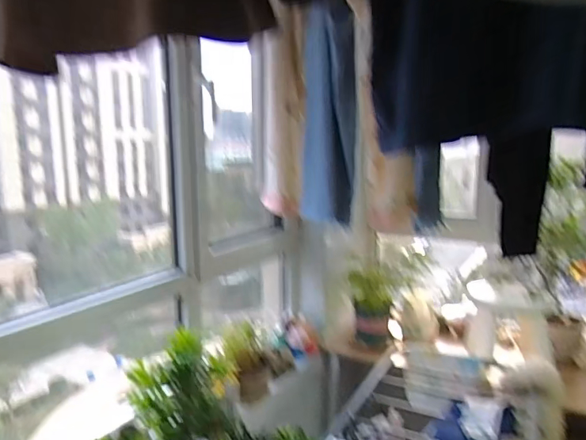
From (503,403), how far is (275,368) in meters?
0.799

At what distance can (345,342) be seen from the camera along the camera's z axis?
6.220ft

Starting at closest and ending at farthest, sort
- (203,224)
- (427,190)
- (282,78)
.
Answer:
(282,78) < (427,190) < (203,224)

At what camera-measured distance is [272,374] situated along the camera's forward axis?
1.656 m

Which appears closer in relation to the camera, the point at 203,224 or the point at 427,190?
the point at 427,190

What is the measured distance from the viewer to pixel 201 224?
1391 mm

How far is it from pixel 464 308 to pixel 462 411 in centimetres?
89.2

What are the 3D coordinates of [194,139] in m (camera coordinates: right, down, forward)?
(-0.279, -0.229, 1.322)

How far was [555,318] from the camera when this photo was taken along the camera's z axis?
5.463 feet

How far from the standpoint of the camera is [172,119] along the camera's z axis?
1.302 metres

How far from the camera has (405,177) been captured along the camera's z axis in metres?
1.032

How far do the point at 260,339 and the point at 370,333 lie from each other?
523 millimetres

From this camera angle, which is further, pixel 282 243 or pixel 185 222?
pixel 282 243

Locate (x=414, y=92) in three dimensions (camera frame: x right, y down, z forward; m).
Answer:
(0.123, -0.129, 0.478)

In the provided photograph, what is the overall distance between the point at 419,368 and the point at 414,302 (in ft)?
1.400

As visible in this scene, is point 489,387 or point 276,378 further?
point 276,378

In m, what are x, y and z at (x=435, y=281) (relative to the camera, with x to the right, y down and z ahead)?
(0.571, 0.247, 1.864)

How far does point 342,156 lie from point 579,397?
1168 millimetres

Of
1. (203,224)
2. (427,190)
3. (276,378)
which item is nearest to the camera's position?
(427,190)

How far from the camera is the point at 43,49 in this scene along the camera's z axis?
0.566 m

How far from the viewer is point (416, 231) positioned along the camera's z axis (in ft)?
3.641

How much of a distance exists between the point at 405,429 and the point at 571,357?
744 millimetres

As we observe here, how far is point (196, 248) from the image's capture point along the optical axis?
137.8 cm
